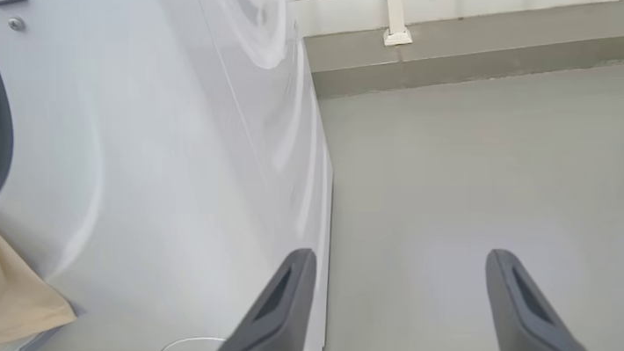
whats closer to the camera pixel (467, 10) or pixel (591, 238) pixel (591, 238)
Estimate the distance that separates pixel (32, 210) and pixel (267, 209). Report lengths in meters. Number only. 0.185
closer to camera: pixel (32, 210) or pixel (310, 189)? pixel (32, 210)
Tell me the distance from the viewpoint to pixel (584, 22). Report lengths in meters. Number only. 0.967
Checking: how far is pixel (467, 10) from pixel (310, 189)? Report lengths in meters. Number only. 0.786
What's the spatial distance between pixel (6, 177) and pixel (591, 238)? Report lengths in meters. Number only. 0.674
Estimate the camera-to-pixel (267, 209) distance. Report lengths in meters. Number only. 0.372
